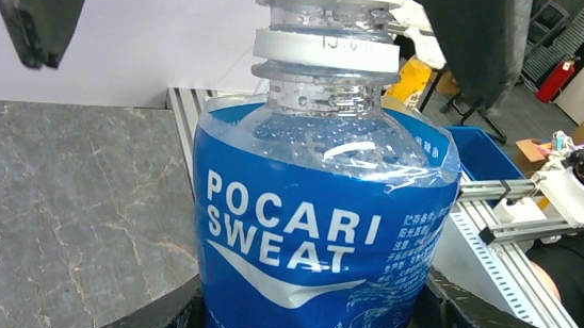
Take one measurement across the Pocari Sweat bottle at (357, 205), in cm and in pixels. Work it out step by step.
True size ≈ 5.2 cm
Edge pixels: (196, 205), (450, 205)
Size in the image = 450 - 196 = 254 px
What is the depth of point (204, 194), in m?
0.083
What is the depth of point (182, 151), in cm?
66.6
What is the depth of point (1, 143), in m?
0.555
